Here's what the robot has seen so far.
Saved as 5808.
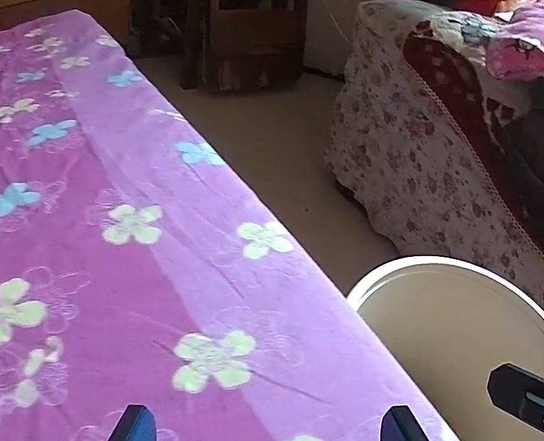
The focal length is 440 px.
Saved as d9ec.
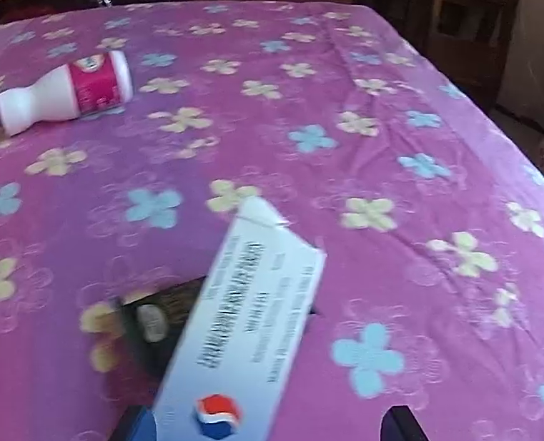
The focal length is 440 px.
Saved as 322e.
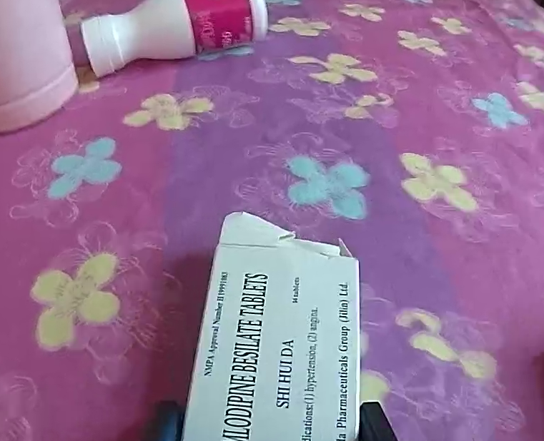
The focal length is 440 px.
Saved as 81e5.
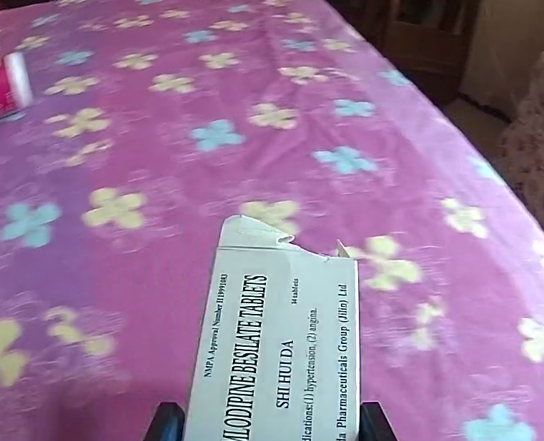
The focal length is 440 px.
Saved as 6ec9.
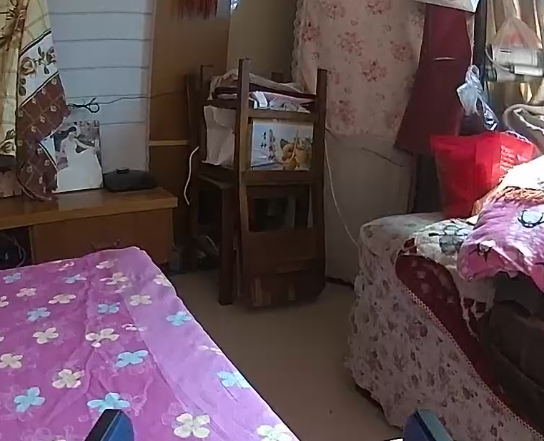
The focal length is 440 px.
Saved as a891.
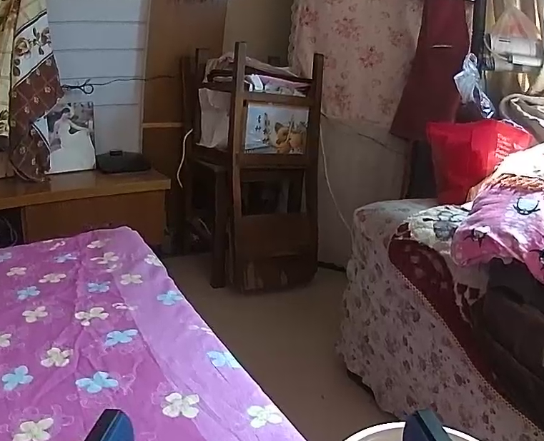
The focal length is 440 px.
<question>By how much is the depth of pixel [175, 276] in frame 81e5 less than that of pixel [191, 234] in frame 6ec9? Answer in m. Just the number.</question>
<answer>1.672</answer>
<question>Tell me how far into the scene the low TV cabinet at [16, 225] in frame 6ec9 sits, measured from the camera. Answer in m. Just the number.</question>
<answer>1.305</answer>
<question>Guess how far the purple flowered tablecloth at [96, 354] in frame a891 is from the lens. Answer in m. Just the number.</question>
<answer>0.446</answer>
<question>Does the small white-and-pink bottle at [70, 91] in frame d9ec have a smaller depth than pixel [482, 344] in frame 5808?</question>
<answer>yes</answer>
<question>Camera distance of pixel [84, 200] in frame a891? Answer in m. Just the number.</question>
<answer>1.424</answer>
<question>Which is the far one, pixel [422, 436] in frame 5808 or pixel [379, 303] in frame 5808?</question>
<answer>pixel [379, 303] in frame 5808</answer>
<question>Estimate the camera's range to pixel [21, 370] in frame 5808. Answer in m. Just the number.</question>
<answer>0.173</answer>
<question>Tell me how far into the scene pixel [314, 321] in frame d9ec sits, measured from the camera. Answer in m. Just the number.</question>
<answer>0.218</answer>
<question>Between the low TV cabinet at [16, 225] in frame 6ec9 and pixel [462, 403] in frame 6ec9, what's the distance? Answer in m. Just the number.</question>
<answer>1.405</answer>
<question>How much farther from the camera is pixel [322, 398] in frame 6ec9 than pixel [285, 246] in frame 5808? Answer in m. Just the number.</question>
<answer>0.845</answer>
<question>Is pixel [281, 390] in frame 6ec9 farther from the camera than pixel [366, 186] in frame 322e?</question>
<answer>yes</answer>
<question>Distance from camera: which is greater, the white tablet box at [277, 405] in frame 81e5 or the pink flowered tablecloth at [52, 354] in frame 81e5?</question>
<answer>pink flowered tablecloth</answer>
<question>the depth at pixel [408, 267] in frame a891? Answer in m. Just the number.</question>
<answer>0.843</answer>
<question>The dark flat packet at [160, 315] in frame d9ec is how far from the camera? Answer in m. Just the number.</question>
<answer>0.194</answer>
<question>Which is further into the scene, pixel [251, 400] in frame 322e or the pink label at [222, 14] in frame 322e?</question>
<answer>pink label at [222, 14] in frame 322e</answer>
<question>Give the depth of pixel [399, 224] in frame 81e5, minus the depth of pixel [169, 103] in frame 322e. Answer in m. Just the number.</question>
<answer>0.047</answer>
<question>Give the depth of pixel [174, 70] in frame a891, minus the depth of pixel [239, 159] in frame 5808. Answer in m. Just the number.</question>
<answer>0.640</answer>
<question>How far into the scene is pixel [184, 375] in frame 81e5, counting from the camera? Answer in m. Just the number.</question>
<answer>0.176</answer>
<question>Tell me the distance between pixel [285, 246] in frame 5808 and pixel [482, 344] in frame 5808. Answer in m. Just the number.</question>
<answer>0.298</answer>
